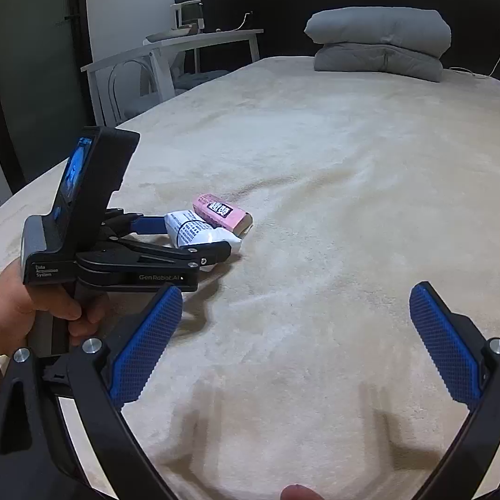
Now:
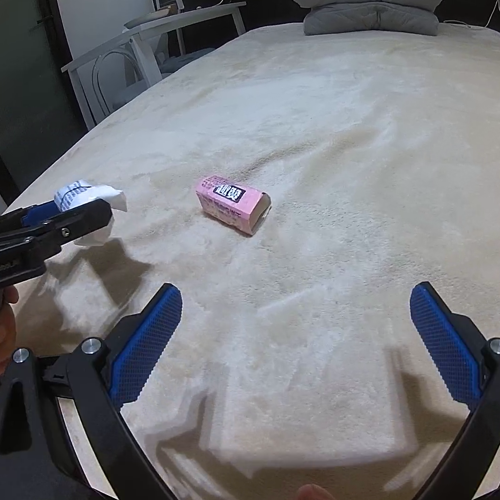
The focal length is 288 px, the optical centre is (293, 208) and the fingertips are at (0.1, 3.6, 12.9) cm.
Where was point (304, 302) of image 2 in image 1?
[267, 302]
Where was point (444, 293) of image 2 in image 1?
[384, 308]
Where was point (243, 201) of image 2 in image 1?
[229, 217]
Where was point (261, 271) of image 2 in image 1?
[237, 275]
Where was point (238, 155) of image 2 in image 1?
[232, 179]
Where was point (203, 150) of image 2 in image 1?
[203, 171]
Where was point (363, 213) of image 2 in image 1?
[325, 238]
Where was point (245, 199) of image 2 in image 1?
[231, 216]
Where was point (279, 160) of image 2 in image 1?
[265, 187]
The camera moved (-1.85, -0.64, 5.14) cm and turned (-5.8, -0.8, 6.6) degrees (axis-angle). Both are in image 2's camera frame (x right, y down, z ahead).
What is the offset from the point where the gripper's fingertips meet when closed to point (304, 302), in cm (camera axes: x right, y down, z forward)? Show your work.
In image 1: (267, 302)
Lens distortion: small
Without the rotation = (267, 302) rotated by (5.8, 0.8, -6.6) degrees = (281, 273)
Parallax in y = 273 − 302 = -29 px
Pixels from centre = 273 − 208 = 65 px
Depth = (focal length × move down − pixels from centre × move ahead) ÷ parallax = (288 × (-0.64) − 65 × 5.14) ÷ (-29) = (-184.32 − 334.1) ÷ (-29) = -518.42 ÷ (-29) = 17.9 cm
Right of the camera ≈ 0.7 cm
Down from the camera ≈ 6.0 cm
Offset = (right, down, depth) − fingertips = (0.7, 6.0, 17.9) − (0.1, 3.6, 12.9) = (0.6, 2.4, 5.0) cm
If I closed now, would that point be between the fingertips? no
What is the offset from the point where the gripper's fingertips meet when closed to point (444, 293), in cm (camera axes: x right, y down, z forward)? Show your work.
In image 1: (384, 308)
Lens distortion: too large to triangulate
Depth ≈ 16.3 cm
Right of the camera ≈ 9.9 cm
Down from the camera ≈ 5.5 cm
Offset = (right, down, depth) − fingertips = (9.9, 5.5, 16.3) − (0.1, 3.6, 12.9) = (9.8, 1.9, 3.4) cm
If I closed now, would that point be between the fingertips? no
